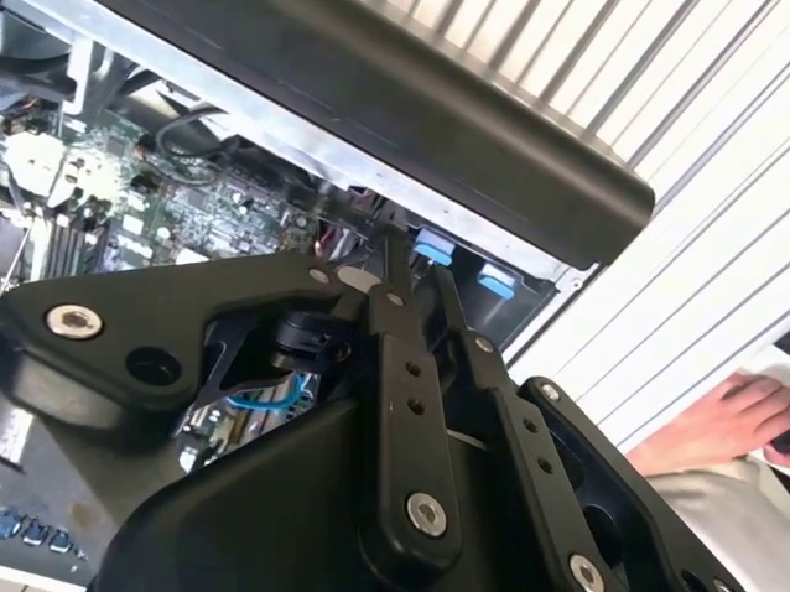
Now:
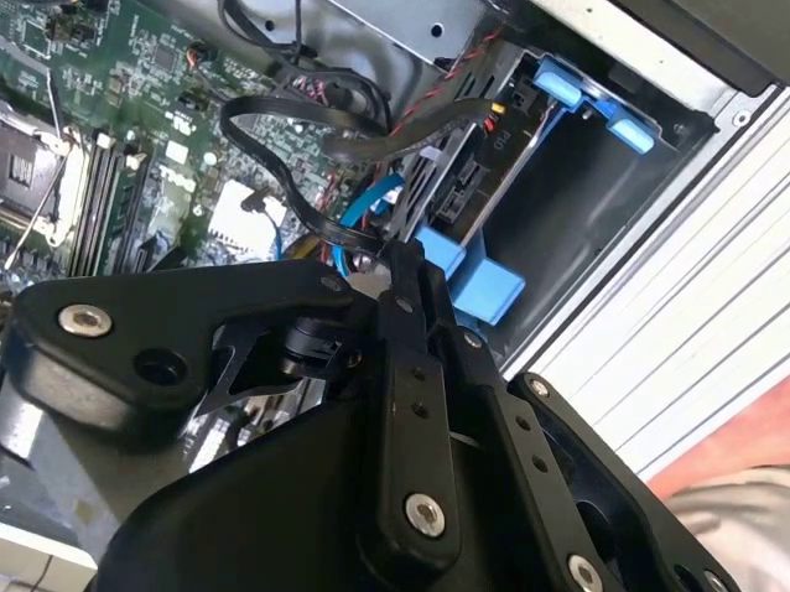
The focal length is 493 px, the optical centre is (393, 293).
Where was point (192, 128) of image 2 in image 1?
[146, 205]
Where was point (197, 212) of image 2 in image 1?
hidden
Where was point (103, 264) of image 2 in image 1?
hidden
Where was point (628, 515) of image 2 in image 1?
on the gripper
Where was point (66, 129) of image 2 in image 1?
[27, 205]
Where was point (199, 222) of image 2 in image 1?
hidden
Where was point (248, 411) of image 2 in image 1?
[213, 442]
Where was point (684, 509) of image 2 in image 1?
hidden
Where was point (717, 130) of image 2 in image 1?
[558, 291]
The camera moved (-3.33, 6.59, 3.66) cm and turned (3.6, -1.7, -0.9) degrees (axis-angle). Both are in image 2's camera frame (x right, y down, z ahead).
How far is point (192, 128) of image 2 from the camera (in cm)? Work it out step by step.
Same point in image 1: (146, 205)
Lens distortion: small
With the camera's turn undone = (146, 205) rotated by (-3.6, 1.7, 0.9) degrees = (167, 234)
Parallax in y = 234 - 128 = 106 px
Pixels from centre = 234 - 293 = -59 px
Depth = (focal length * move down - pixels from centre * move ahead) / parallax = (493 * 6.59 - (-59) * 3.66) / 106 = (3248.87 - (-215.94)) / 106 = 3464.81 / 106 = 32.7 cm
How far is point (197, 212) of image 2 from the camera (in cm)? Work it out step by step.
Same point in image 1: hidden, so can't triangulate
Estimated depth: about 35.0 cm
